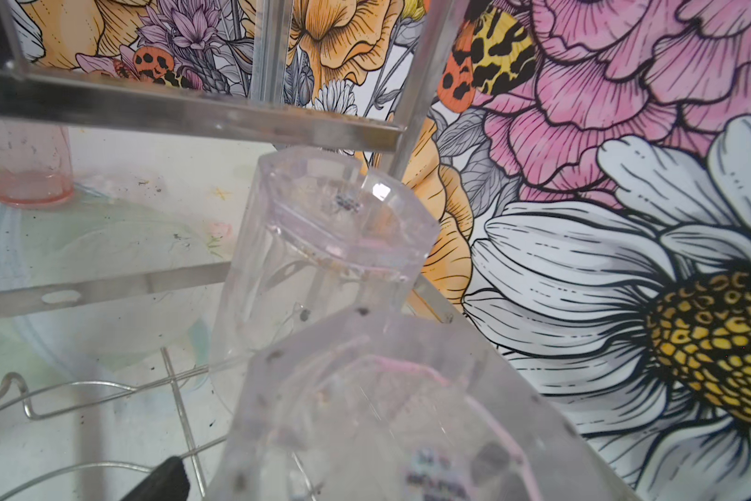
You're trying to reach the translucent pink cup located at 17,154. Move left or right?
Left.
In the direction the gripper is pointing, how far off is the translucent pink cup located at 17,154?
Around 19.5 centimeters.
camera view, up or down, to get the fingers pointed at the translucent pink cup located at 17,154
Up.
